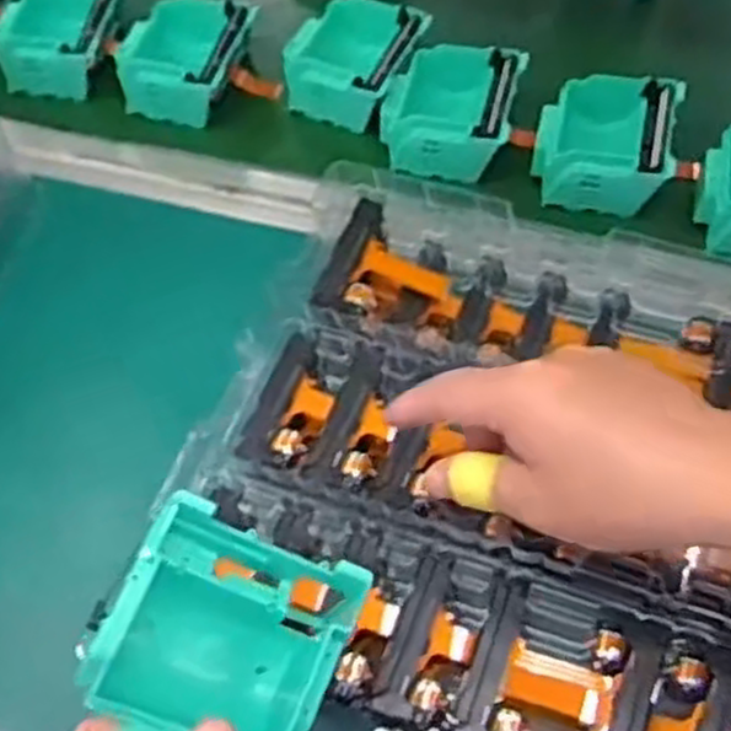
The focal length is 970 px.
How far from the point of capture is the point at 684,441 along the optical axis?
1.025 feet

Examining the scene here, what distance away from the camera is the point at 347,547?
0.416 m

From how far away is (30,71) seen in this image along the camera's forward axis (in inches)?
25.73

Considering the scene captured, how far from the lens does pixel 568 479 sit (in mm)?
323

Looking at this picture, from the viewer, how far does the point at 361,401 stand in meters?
0.453

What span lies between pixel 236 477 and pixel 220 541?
112 millimetres

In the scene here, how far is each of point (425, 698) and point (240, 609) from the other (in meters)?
0.094

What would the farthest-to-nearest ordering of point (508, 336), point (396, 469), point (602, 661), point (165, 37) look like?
point (165, 37) > point (508, 336) > point (396, 469) > point (602, 661)

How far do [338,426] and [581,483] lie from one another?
154 millimetres

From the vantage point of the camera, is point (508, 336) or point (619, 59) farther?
point (619, 59)

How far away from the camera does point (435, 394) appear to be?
37.3 centimetres

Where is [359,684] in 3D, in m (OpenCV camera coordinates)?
(-0.002, 0.127, 0.384)

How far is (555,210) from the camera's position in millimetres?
572

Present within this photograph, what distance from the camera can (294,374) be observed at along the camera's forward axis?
46.5cm

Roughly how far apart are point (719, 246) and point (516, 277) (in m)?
0.132

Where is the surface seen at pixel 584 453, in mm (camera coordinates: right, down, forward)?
(73, 30, 319)

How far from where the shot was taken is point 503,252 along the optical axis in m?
0.499

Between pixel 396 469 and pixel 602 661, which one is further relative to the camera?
pixel 396 469

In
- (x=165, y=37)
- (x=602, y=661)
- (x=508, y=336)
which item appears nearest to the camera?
(x=602, y=661)

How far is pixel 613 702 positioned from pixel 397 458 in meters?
0.139

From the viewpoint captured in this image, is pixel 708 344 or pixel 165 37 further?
pixel 165 37

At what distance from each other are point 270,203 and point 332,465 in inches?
8.33

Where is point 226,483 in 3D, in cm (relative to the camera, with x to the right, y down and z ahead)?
(-6.0, 5.3, 43.9)
